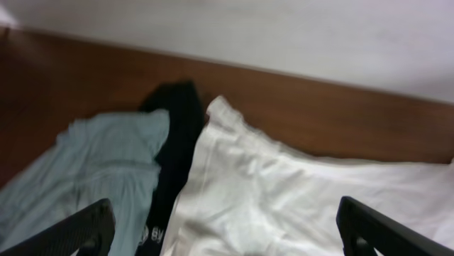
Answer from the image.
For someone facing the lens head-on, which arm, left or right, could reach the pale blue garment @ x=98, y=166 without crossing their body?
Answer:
right
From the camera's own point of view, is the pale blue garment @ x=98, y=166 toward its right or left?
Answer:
left
